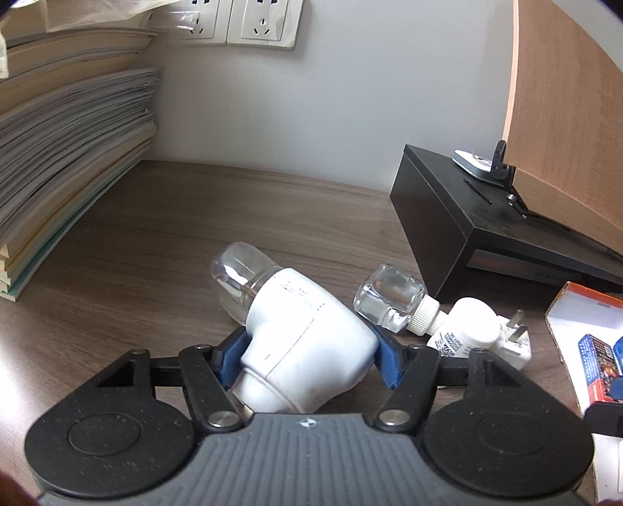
Depth to point (340, 382), please. -> Estimated at 110 mm.
Depth to point (480, 193), please. -> Estimated at 240 mm.
Depth to point (167, 151), please. -> Estimated at 357 mm.
Depth to point (233, 287), please. -> Estimated at 136 mm.
